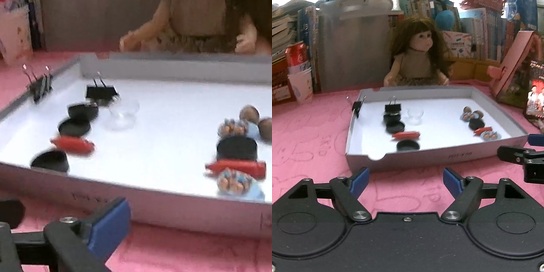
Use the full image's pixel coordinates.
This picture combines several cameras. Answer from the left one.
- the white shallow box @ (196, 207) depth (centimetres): 18.9
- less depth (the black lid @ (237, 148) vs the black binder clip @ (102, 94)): black lid
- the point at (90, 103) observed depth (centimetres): 35.5
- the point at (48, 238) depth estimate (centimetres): 8.8
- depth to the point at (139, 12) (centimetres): 51.6
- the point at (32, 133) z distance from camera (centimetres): 34.0
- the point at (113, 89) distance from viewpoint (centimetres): 36.2
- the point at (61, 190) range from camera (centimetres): 23.1
